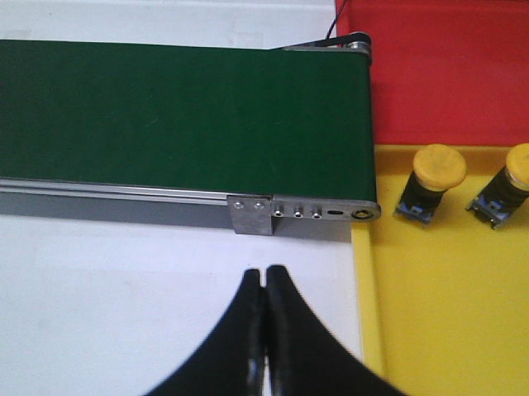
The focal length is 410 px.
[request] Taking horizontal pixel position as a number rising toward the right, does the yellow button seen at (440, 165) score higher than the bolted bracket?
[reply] yes
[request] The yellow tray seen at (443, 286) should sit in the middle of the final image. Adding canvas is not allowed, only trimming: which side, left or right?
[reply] left
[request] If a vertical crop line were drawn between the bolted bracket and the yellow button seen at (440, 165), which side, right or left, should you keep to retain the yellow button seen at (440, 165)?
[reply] right
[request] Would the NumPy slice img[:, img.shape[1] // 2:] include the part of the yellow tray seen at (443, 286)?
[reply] yes
